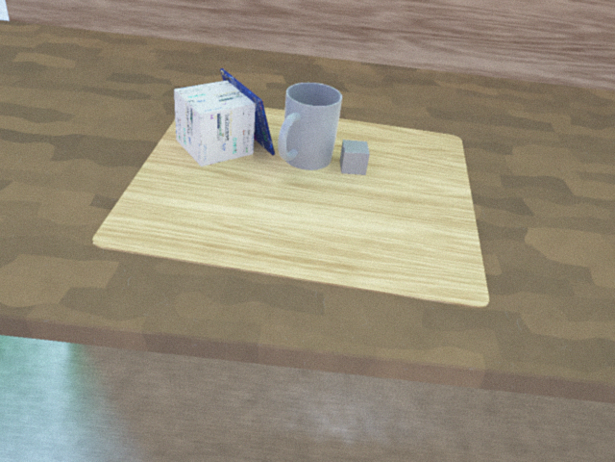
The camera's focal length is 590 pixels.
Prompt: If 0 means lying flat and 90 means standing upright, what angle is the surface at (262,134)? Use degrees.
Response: 74°

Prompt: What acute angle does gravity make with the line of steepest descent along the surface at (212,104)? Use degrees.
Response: 90°

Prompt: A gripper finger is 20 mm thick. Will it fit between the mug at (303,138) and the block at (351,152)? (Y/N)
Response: N

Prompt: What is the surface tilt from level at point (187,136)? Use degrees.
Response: 90°

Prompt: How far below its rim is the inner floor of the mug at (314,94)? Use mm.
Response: 89 mm

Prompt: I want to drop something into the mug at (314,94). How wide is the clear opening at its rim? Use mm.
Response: 66 mm

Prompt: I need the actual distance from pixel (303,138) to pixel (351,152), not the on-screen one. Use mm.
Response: 64 mm

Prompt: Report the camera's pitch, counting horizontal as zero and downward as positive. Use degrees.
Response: 37°

